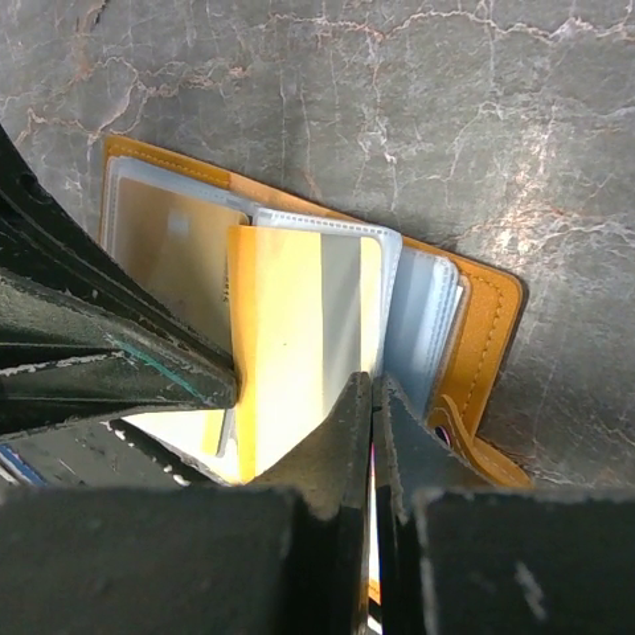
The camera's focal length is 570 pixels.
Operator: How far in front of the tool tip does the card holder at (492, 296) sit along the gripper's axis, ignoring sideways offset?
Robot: 0.009 m.
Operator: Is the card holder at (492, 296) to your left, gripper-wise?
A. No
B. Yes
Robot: A
